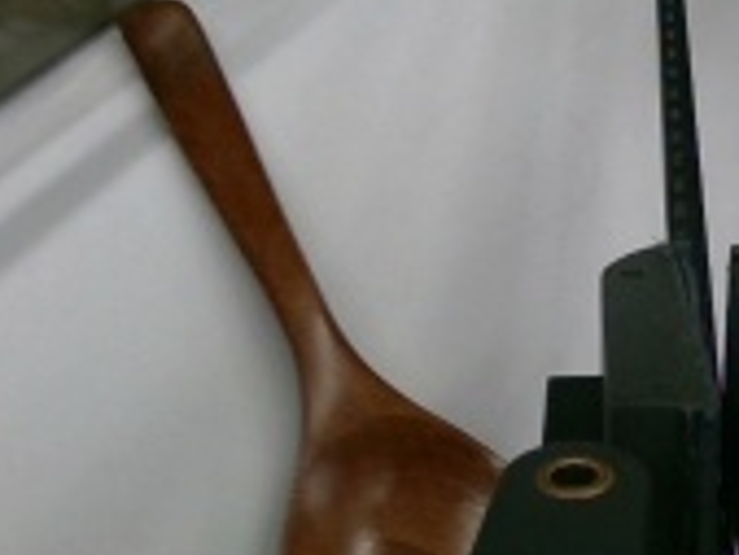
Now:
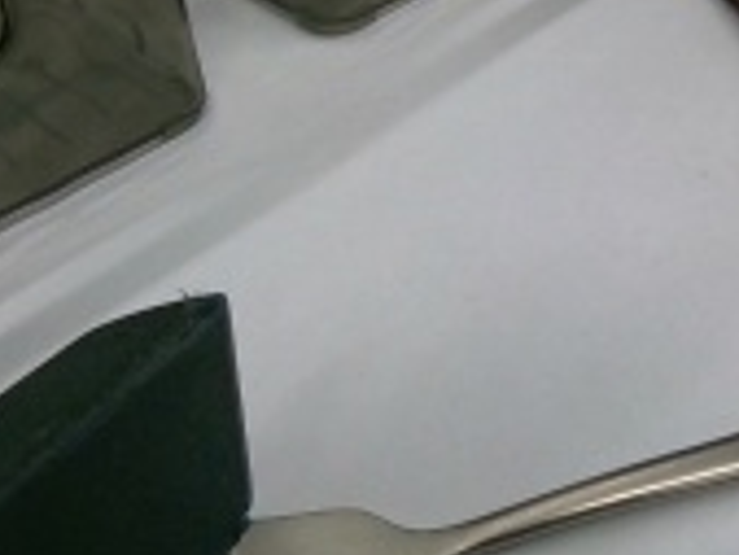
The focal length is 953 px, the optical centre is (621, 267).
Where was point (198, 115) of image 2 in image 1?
out of view
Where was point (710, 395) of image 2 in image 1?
out of view
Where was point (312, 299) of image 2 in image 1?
out of view
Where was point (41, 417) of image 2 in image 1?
on the gripper
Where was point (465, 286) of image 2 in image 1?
out of view
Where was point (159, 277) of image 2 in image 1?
out of view
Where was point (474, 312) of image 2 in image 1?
out of view
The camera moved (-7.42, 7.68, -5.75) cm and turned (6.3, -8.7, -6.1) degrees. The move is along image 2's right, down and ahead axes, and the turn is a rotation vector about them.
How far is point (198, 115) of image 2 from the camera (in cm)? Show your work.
Same point in image 1: out of view, so can't triangulate
Estimated depth ≈ 20.2 cm
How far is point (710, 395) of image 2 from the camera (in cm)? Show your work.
Same point in image 1: out of view, so can't triangulate
Estimated depth ≈ 16.6 cm
